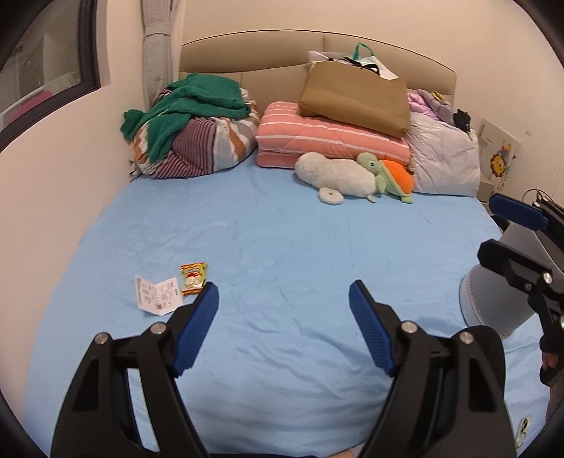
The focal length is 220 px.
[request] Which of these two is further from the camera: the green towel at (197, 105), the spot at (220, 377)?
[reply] the green towel at (197, 105)
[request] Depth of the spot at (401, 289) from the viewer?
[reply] 0.449 metres
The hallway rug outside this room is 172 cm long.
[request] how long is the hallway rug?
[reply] The hallway rug is 172 cm long.
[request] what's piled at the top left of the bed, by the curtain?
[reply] green cloth on striped bedding
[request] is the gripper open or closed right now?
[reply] wide open
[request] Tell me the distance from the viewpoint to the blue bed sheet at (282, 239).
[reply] 0.567 metres
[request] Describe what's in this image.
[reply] A gripper's view over a bed with a light blue sheet, with a paper slip and a small yellow packet on it, and bedding, a brown bag and plush toys up by the headboard.
